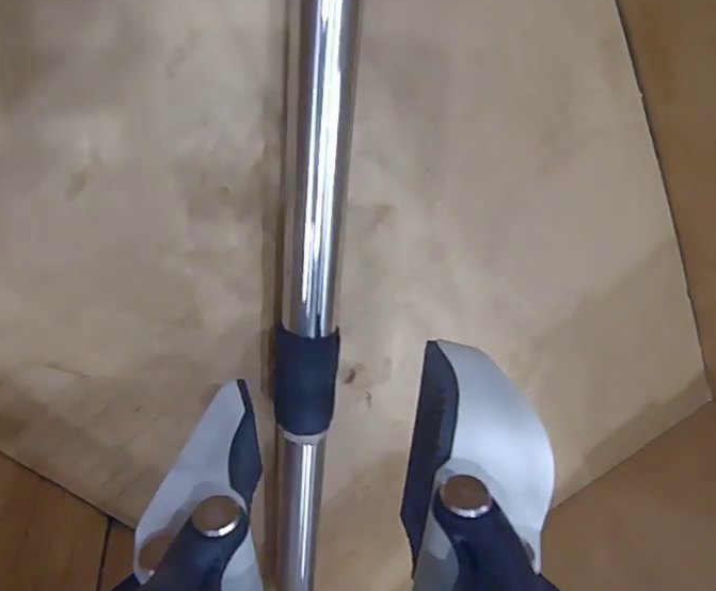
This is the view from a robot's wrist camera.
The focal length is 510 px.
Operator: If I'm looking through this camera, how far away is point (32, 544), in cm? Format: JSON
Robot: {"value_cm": 14.2}
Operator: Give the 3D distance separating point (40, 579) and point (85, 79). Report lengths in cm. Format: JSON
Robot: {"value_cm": 13.5}
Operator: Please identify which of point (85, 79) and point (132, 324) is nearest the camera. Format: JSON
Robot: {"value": "point (85, 79)"}
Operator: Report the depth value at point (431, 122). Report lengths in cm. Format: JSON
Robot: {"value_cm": 15.2}
